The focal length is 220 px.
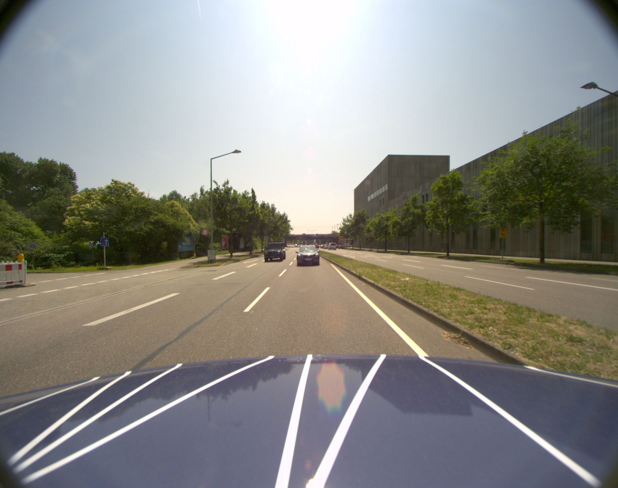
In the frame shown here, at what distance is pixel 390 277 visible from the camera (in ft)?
29.2

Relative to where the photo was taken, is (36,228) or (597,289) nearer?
(597,289)

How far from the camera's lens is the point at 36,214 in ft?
203

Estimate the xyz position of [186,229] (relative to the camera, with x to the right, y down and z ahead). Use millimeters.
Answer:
(-15169, -2069, 26631)

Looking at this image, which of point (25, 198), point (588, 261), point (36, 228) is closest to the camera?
point (588, 261)

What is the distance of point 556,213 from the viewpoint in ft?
51.2

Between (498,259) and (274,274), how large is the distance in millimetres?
23588

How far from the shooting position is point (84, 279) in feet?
39.6

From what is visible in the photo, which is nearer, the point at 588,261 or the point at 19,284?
the point at 19,284

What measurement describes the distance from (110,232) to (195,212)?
97.7 ft

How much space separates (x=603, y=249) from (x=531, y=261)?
4545 millimetres

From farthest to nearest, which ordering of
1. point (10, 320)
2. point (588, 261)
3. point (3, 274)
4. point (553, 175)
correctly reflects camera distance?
1. point (588, 261)
2. point (553, 175)
3. point (3, 274)
4. point (10, 320)

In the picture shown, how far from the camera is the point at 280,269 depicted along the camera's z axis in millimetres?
14952

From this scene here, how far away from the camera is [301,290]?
7.99 metres

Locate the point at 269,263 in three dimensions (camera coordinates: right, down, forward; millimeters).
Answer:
(-3662, 1585, 19584)

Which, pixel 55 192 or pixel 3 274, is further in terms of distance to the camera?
pixel 55 192

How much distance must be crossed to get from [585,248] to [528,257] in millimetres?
4782

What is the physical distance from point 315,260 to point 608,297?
13581 mm

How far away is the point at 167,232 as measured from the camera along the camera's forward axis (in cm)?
2373

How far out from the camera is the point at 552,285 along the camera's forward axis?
8.39 meters

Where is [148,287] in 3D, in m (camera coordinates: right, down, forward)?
(-7.12, 1.80, 9.57)

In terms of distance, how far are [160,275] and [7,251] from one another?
48.3 ft

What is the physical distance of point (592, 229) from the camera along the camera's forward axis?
1843cm
